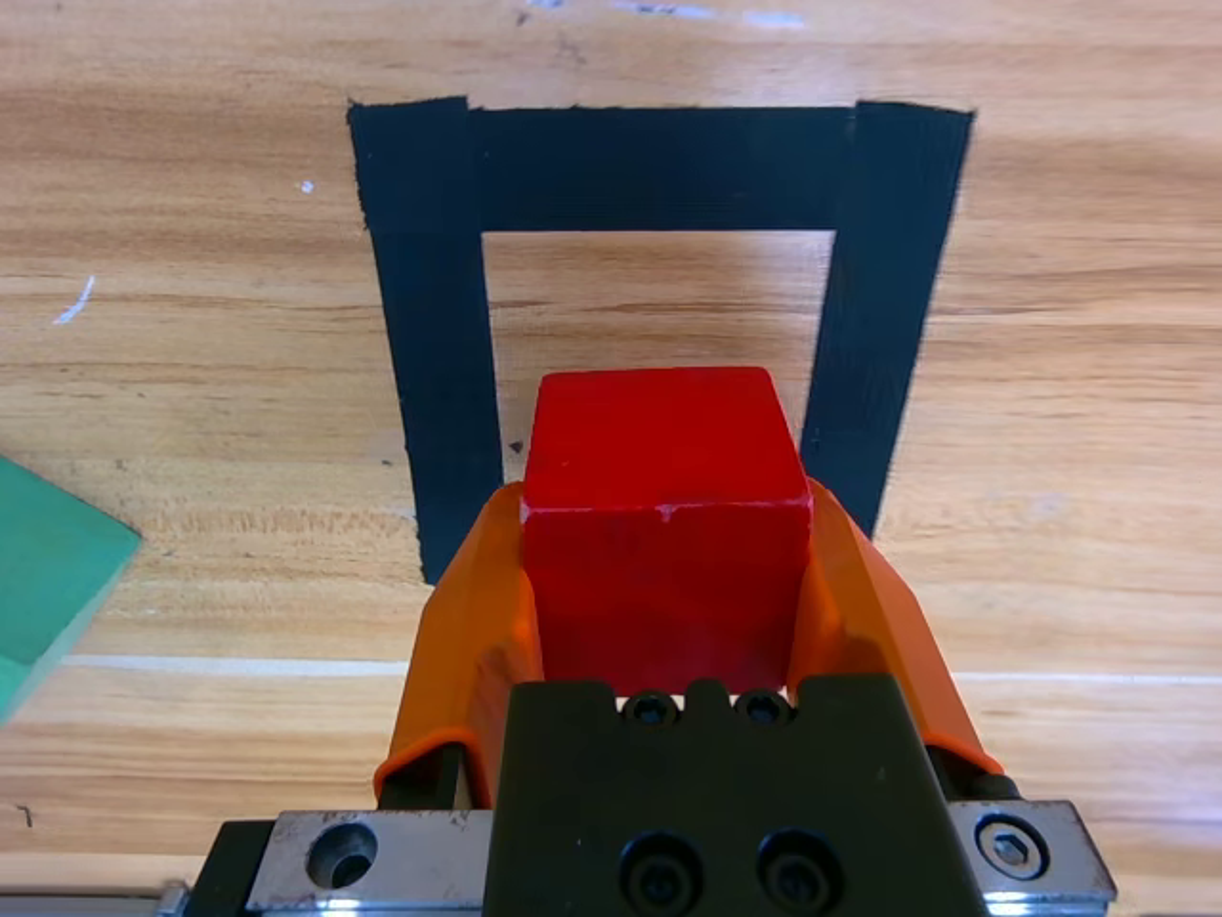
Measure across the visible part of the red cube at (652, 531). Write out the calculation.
Actual size ≈ 4.0 cm
Endpoints: (523, 535), (809, 527)
Size in the image = √((809 - 523)² + (535 - 527)²) = 286 px
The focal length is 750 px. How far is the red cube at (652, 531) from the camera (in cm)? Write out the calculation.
Depth = focal length · actual size / size in the image = 750 · 4.0 / 286 = 10.5 cm
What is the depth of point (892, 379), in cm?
14.7
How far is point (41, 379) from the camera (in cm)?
15.1
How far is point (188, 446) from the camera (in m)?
0.158
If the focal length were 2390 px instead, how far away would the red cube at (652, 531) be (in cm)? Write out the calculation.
Depth = focal length · actual size / size in the image = 2390 · 4.0 / 286 = 33.4 cm
